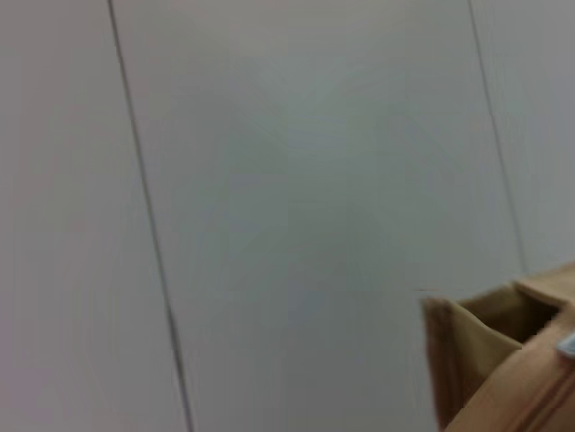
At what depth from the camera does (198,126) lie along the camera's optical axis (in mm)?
512

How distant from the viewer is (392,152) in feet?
1.935

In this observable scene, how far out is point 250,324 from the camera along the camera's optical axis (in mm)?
508

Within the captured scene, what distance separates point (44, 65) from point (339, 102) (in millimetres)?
276

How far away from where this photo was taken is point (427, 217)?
1.961ft

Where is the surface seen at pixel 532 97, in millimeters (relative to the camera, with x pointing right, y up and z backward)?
(290, 141, -672)

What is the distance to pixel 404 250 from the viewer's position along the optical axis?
0.583 m

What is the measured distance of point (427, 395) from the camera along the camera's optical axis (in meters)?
0.573

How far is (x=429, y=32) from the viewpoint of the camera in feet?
2.040

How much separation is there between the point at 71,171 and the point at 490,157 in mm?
445

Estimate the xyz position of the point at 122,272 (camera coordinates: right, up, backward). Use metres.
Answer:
(-0.138, -0.047, -0.469)

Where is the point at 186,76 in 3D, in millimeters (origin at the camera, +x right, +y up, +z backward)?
(-92, 128, -512)

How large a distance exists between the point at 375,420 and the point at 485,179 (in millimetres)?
290

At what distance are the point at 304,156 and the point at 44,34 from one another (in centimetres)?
25.2

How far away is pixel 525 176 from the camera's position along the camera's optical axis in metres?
0.655

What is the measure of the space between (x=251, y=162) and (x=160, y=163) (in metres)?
0.086

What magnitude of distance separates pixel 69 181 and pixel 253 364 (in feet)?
0.740

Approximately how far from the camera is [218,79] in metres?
0.523
